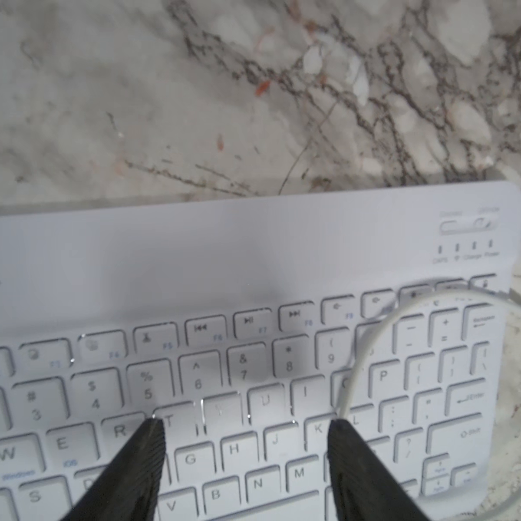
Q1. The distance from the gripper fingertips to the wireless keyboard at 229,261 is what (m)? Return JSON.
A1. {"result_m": 0.052}

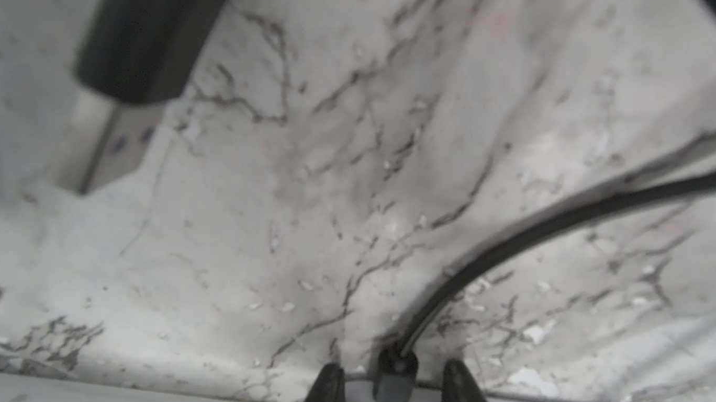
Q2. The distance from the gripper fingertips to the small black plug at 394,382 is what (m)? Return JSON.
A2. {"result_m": 0.006}

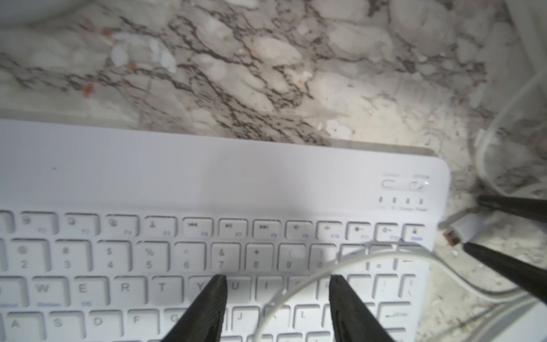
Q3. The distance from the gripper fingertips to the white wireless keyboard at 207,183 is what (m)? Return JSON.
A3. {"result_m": 0.057}

